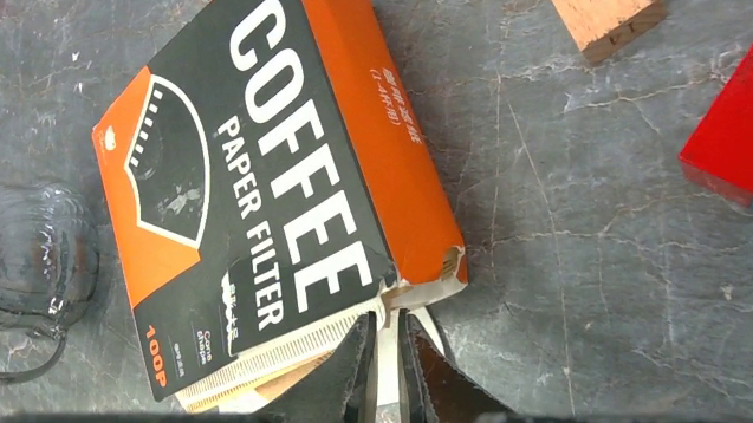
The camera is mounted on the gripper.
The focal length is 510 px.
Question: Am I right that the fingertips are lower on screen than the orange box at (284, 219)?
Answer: yes

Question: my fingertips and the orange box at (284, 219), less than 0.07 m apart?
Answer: yes

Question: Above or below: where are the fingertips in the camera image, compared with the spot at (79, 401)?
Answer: above

